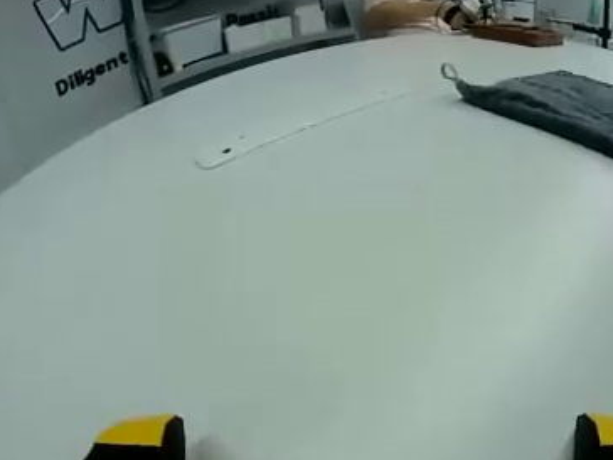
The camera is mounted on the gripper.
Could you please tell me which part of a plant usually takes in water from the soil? The roots usually take in water from the soil.
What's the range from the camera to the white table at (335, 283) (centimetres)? 18.4 cm.
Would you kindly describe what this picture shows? A gripper with yellow and black tips is held over a pale surface, with a dark grey fabric item with a loop at the right, a thin white strip lying flat, and shelves and a sign reading "Diligent" in the background.
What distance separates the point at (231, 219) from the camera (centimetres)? 25.8 cm.
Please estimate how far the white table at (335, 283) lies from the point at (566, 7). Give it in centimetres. 538.5 cm.
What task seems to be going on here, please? It isn't clear, but the open gripper may be getting ready to handle the dark cloth.
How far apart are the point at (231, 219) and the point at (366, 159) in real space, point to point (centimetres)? 12.5 cm.
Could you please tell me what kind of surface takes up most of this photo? A smooth white tabletop
